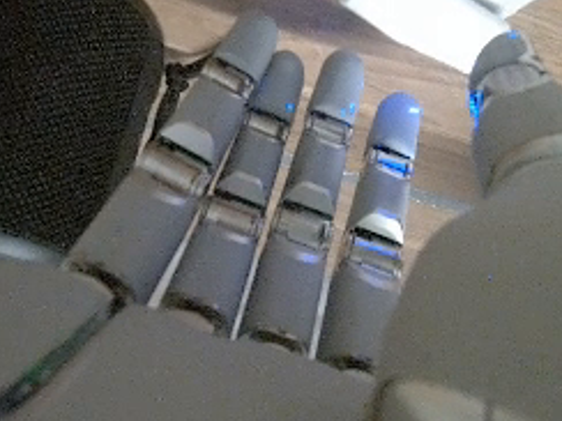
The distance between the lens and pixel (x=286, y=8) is 18.3 cm.
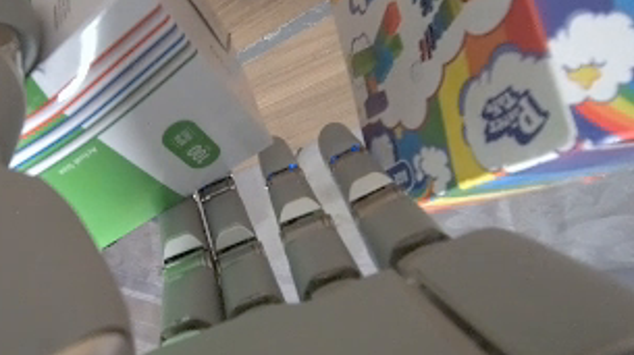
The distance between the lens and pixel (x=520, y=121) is 12.2 cm.
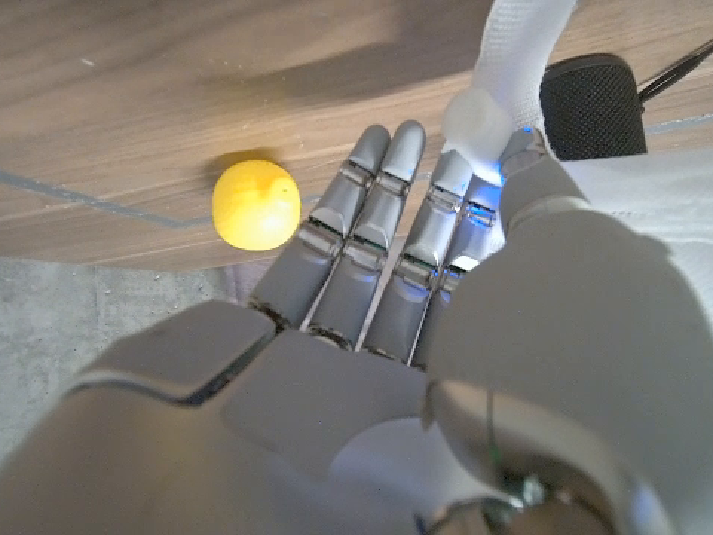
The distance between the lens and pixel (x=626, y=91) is 16.6 cm.
